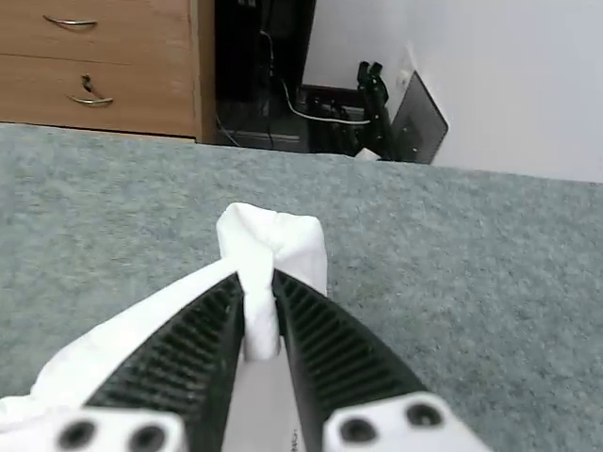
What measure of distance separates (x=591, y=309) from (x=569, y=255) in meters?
0.04

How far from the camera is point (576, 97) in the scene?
1.650 feet

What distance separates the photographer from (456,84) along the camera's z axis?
2.629ft

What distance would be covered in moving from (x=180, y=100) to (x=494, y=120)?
569mm

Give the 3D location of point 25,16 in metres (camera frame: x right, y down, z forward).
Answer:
(-0.454, -0.342, 0.717)

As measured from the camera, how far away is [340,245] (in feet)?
0.87

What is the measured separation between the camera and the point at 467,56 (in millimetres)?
763

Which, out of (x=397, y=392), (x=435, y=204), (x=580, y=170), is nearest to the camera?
(x=397, y=392)

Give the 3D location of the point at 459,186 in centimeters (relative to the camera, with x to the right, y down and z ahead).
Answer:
(11.5, -2.3, 30.2)

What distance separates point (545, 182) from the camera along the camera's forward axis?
30.8 cm

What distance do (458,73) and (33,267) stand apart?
0.77 meters

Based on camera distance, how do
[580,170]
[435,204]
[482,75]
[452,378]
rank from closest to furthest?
[452,378]
[435,204]
[580,170]
[482,75]

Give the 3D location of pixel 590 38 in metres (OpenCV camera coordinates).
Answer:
(0.332, -0.205, 0.481)

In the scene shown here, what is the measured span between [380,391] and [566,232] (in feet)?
0.82

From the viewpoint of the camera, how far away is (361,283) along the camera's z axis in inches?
9.74

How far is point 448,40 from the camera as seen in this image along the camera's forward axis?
84.0 cm

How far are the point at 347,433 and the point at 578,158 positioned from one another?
53.8 cm

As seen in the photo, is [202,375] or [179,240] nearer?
[202,375]

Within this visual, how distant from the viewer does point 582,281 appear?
0.830 feet

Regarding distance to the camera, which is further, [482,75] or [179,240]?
[482,75]

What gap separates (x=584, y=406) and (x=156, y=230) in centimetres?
25.0

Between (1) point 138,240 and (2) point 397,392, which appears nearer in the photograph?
(2) point 397,392

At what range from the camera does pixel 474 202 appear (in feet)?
0.96
